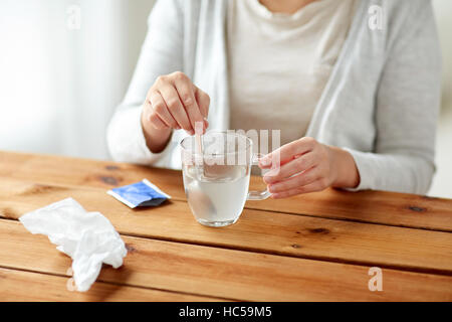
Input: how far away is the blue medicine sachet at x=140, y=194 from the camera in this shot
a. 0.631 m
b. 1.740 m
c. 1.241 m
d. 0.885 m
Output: d.
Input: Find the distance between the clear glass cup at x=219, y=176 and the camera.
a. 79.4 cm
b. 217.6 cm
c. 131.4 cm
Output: a.
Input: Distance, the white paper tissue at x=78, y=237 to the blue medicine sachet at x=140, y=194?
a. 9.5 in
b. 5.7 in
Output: b.
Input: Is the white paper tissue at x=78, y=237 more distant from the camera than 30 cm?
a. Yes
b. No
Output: a.
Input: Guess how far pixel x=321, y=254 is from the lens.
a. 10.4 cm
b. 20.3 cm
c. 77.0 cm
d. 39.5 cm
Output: c.
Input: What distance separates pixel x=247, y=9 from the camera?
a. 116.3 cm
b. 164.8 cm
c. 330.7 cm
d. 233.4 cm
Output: a.
